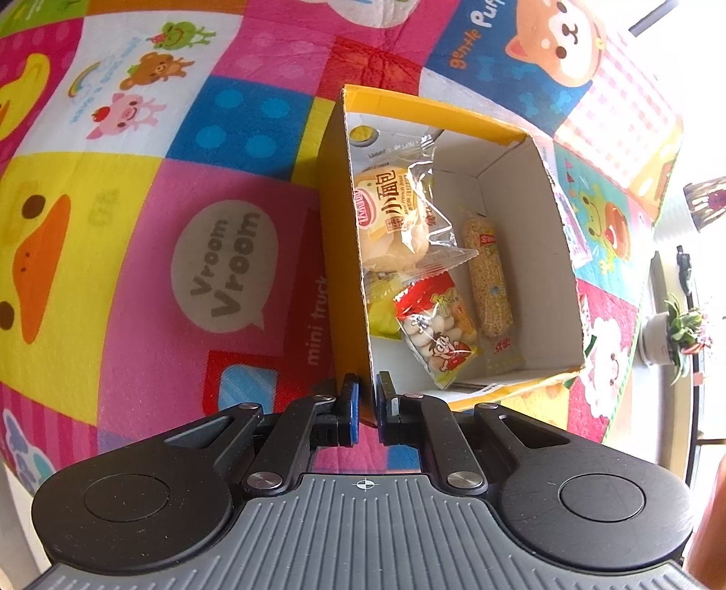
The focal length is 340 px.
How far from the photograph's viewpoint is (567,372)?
0.637ft

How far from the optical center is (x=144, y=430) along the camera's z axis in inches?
6.57

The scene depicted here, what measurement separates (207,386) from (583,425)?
354 mm

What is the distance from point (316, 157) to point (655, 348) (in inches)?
65.60

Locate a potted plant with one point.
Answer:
(676, 331)

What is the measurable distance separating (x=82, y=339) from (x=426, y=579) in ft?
0.752

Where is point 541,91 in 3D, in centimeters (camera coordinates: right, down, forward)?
(21.0, -25.0, 31.0)

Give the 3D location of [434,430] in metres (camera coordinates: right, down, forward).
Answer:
(0.017, 0.032, 0.080)

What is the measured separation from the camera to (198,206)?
0.206 metres

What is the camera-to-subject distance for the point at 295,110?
24.7 cm

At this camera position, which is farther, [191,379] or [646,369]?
[646,369]

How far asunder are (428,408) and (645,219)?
0.614 metres

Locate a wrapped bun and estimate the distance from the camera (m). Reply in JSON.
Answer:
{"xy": [395, 218], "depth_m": 0.193}

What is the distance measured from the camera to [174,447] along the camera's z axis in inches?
2.57

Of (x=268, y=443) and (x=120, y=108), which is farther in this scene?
(x=120, y=108)

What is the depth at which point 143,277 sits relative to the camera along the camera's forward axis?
0.184 metres

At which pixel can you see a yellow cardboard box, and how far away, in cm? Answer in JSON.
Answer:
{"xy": [334, 236], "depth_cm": 18.7}

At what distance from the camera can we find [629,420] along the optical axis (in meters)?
0.335

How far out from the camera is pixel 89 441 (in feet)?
0.497

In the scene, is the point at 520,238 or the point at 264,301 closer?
the point at 264,301

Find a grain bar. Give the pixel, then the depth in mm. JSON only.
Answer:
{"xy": [490, 282], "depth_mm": 243}
